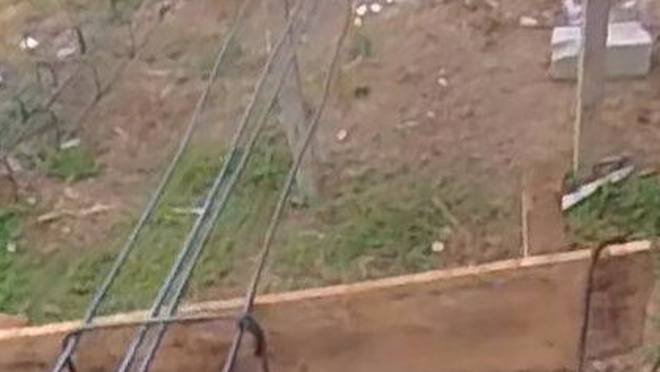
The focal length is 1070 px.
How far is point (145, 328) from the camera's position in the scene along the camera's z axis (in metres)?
1.013

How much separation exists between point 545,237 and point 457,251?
60.23 inches

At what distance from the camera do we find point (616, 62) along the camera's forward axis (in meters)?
2.721

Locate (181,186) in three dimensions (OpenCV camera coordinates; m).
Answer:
(-0.381, 0.002, 2.771)

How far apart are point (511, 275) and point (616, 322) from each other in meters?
0.115

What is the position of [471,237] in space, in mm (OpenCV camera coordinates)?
(332, 120, 2517)

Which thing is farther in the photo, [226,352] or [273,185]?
[273,185]

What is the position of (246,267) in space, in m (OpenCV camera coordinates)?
(-0.198, 0.193, 2.555)

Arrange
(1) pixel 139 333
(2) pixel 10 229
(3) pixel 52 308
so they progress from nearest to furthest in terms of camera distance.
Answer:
(1) pixel 139 333 < (3) pixel 52 308 < (2) pixel 10 229

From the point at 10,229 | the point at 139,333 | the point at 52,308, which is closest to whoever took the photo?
the point at 139,333

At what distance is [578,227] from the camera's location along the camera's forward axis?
2445mm

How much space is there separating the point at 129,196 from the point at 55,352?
183.7cm

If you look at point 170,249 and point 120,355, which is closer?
point 120,355

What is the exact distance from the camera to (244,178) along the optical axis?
2.771m

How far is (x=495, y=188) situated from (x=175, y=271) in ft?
2.637

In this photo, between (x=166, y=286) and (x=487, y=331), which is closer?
(x=487, y=331)

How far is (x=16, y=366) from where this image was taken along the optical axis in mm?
1048

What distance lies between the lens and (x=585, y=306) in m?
1.012

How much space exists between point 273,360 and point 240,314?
0.176 feet

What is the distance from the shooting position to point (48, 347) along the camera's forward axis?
3.380ft

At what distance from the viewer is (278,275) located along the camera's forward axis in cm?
253.3

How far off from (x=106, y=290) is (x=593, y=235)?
1145 mm

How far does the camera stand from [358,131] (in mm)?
2962
